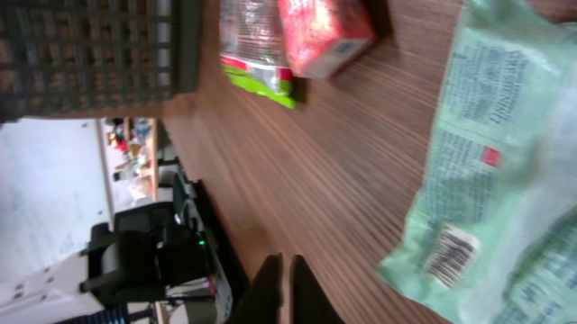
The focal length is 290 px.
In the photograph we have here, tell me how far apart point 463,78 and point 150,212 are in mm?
2585

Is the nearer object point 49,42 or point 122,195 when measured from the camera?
point 49,42

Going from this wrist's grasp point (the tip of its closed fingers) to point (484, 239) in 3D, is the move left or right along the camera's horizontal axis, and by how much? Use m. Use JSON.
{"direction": "right", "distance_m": 0.070}

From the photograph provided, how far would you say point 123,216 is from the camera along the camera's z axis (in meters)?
2.282

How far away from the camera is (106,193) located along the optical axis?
2.274m

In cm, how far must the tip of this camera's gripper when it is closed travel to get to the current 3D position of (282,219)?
17.9

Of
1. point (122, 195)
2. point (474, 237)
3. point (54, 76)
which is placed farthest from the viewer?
point (122, 195)

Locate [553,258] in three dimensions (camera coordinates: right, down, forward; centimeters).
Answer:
(7.5, 2.7, 8.1)

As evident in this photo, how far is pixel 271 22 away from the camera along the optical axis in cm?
20.7

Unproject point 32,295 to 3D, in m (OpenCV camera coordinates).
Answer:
(-0.269, 0.143, 0.308)

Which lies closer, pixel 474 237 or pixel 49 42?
pixel 474 237

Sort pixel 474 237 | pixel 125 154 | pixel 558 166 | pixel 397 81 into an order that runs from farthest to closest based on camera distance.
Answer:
pixel 125 154 > pixel 397 81 > pixel 474 237 > pixel 558 166

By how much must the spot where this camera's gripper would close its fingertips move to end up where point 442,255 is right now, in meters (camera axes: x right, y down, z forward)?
(0.065, 0.004, 0.025)

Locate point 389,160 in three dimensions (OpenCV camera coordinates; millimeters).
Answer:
(57, 0, 160)

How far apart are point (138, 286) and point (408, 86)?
0.338 meters

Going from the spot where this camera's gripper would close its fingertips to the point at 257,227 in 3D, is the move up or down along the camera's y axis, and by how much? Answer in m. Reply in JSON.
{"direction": "down", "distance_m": 0.038}

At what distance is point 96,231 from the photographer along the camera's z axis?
232.3cm

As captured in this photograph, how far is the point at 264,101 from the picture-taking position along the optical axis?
27.8cm

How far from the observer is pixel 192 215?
1.549ft

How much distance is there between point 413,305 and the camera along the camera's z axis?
156mm

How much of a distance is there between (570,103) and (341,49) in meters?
0.103

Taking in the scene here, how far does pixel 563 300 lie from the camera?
8.0 cm

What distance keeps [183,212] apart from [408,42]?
474 millimetres

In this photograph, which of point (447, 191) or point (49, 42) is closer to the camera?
point (447, 191)

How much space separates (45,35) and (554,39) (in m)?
0.457

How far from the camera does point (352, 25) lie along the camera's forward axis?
0.478 ft

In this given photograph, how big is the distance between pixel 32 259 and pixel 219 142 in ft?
8.960
